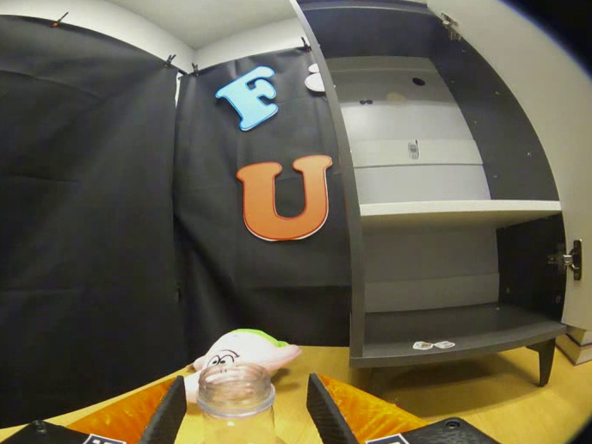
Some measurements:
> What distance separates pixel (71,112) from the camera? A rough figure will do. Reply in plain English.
Maybe 57 cm.
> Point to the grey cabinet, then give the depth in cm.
(446,205), 29 cm
